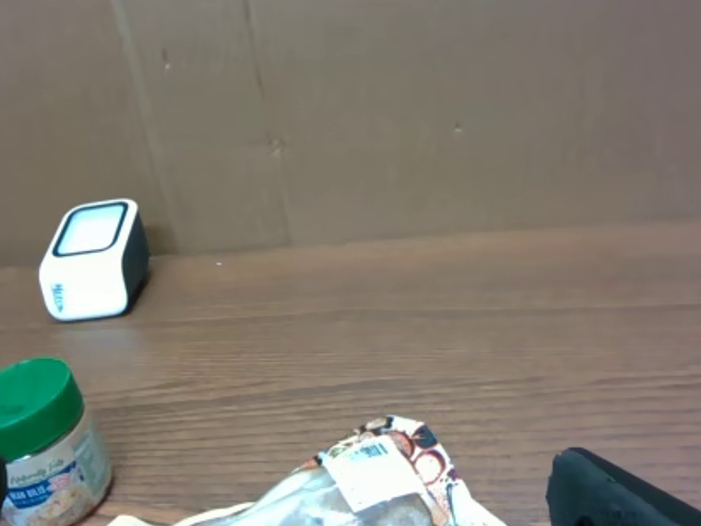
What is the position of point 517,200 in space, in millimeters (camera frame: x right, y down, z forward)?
(173, -65, 605)

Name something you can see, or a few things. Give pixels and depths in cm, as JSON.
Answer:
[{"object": "jar", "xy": [28, 444], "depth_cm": 27.7}, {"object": "scanner", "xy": [91, 257], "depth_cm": 53.1}, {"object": "snack bag", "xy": [343, 513], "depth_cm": 26.8}]

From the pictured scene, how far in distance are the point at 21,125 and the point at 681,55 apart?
70.2cm

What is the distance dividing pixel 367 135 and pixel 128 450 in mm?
387

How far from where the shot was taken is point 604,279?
50.1cm

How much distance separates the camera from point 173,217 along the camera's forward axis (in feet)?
2.17

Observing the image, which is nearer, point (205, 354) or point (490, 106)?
point (205, 354)

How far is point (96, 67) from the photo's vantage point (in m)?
0.59

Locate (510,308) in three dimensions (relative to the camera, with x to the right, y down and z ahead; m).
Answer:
(0.132, 0.038, 0.478)

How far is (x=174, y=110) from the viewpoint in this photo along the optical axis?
0.60 m

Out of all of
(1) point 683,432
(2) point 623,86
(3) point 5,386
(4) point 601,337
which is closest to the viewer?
(3) point 5,386

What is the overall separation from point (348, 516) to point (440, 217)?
40.9 centimetres

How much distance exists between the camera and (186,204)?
650 millimetres

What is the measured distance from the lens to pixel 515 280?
0.52m

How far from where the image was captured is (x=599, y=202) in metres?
0.60

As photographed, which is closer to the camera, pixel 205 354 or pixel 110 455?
pixel 110 455

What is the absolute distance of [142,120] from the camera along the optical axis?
0.61 m

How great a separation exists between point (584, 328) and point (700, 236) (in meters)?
0.20
